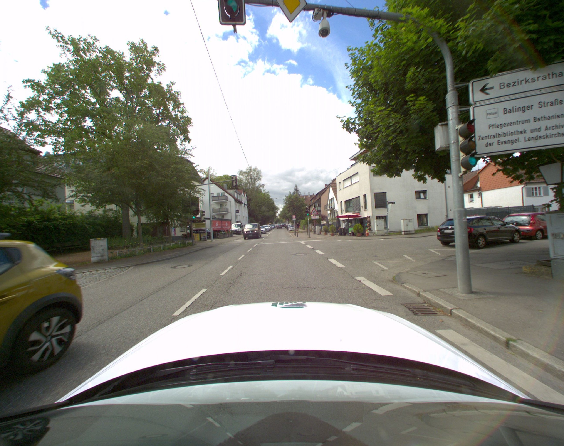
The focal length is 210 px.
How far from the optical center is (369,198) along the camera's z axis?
868 inches

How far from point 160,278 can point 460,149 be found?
8211 millimetres

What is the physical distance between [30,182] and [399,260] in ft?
59.4

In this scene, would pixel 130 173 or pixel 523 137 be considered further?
pixel 130 173

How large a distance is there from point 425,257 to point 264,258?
22.1ft

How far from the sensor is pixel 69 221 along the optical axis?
15.7m

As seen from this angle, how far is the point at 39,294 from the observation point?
2.33 meters

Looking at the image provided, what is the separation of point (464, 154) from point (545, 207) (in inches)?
81.6

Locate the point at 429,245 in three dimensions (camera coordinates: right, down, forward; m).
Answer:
(7.77, 1.24, 11.41)

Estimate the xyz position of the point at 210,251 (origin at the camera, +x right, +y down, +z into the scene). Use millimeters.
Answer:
(-5042, 1966, 14077)

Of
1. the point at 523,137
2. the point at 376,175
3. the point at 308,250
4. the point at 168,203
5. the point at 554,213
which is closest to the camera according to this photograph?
the point at 523,137

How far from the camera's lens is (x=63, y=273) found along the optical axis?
262 cm

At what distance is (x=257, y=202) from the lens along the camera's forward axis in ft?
236

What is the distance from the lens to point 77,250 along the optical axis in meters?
2.98

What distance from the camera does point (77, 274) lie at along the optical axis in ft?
9.13

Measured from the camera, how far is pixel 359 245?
496 inches

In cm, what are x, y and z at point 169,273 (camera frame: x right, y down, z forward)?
(-410, 180, 743)

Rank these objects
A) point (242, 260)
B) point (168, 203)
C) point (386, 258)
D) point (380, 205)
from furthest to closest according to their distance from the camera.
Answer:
point (380, 205), point (168, 203), point (242, 260), point (386, 258)

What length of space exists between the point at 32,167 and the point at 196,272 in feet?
39.3

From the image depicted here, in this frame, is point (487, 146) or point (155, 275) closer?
point (487, 146)

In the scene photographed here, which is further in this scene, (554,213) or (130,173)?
(130,173)

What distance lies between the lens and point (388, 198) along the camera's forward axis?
2202 cm

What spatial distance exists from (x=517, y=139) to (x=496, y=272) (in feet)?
10.7
